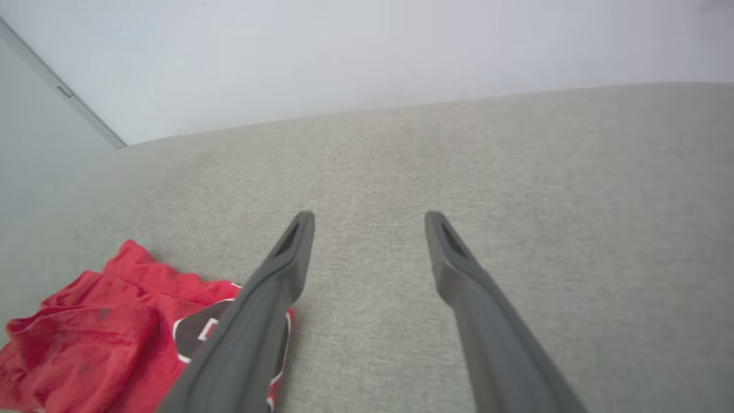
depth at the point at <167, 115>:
0.768 m
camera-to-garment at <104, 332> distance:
0.174 m
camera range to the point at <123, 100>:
0.772 m
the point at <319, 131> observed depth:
0.387 m
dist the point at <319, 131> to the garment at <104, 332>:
0.301 m
